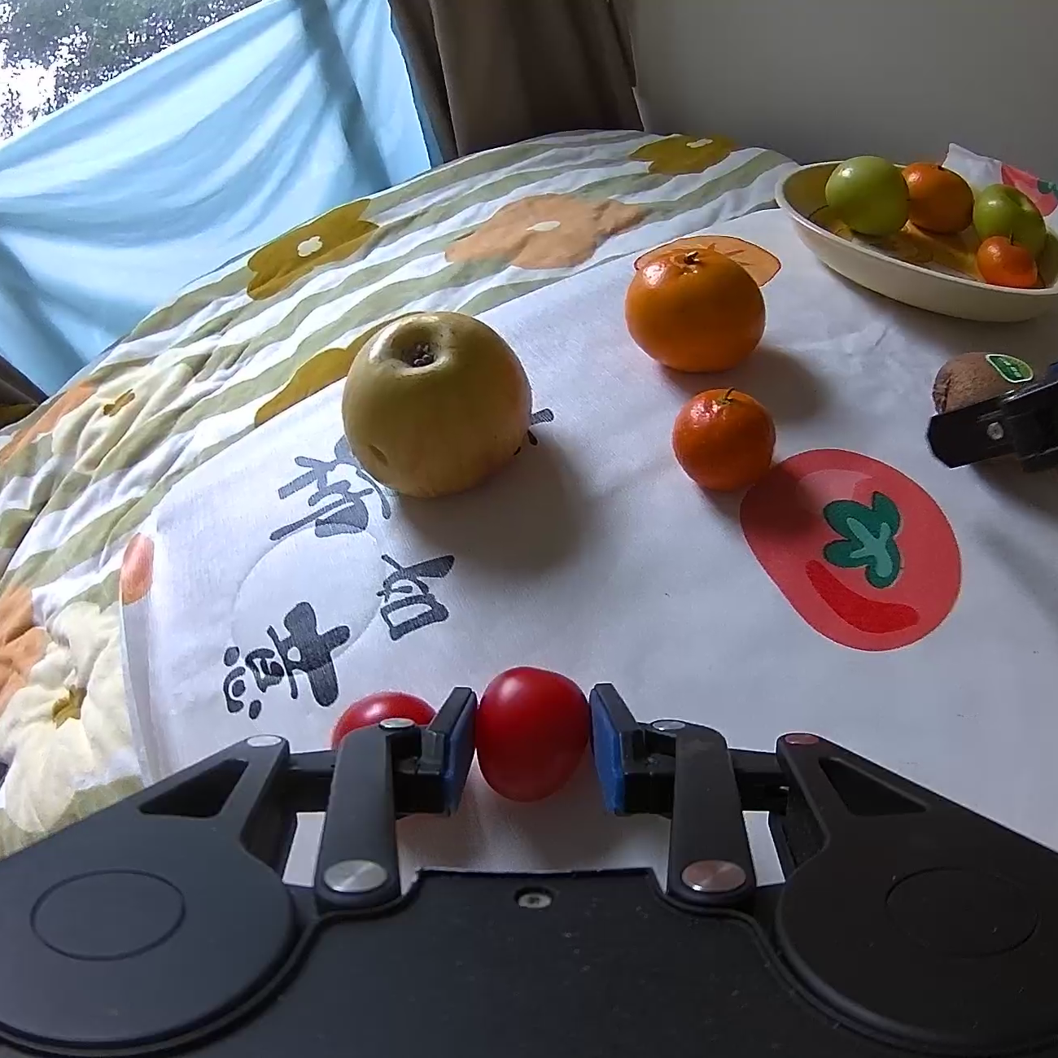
### The green apple seen at <434, 395>: how wide, in inches? Digits only.
2.7

### Between the green apple seen at <434, 395> and the red tomato seen at <534, 718>, how far is it, in inches? Digits only.
4.6

### What's the distance from my viewpoint to the orange seen at <723, 435>, in inches? Digits only.
7.6

### What depth does the camera see the green apple seen at <434, 395> at, in inches? Digits only.
7.8

